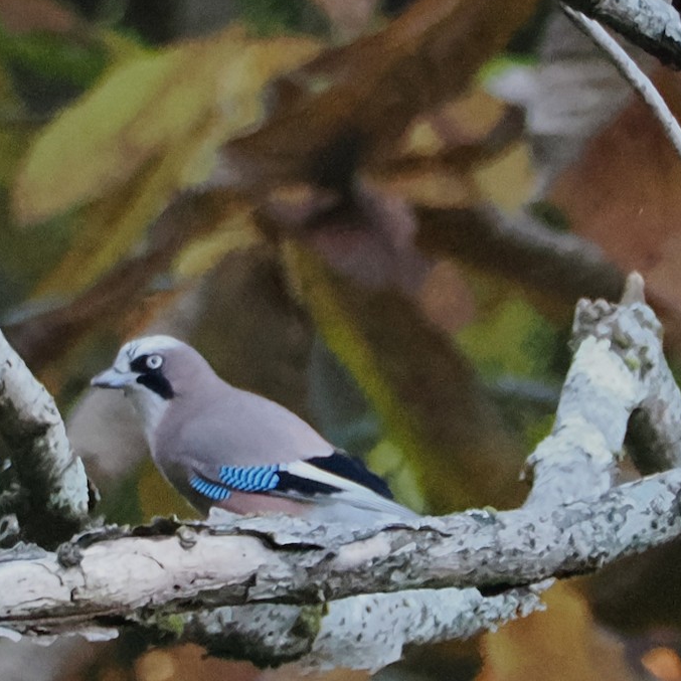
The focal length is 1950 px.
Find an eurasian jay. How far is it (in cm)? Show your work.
Pixel: (239, 444)
Opposite edges: (110, 368), (413, 516)
Size in the image = √((413 - 110)² + (516 - 368)²) = 337 px
Actual size ≈ 21.0 cm
Depth = focal length · actual size / size in the image = 1950 · 21.0 / 337 = 121.5 cm
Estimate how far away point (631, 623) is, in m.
1.277
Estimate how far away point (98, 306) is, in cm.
117.1
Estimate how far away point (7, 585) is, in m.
0.880
